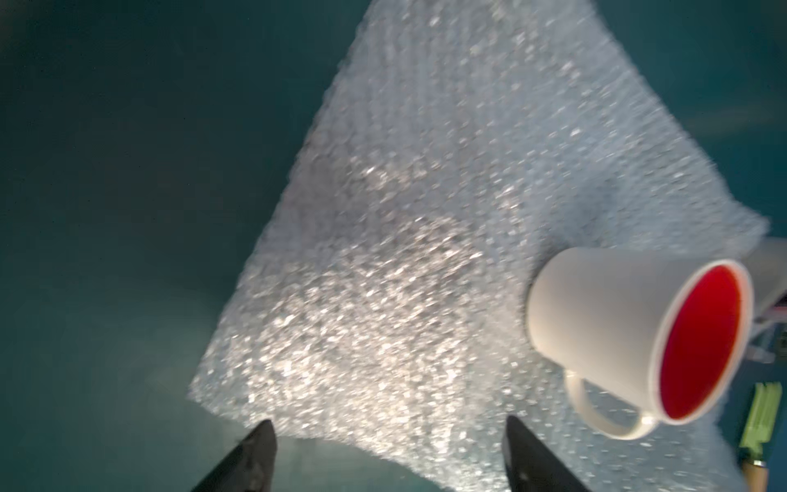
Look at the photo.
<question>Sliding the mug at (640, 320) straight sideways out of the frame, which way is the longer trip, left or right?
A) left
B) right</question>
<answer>A</answer>
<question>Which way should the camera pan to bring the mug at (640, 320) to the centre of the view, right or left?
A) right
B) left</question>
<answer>A</answer>
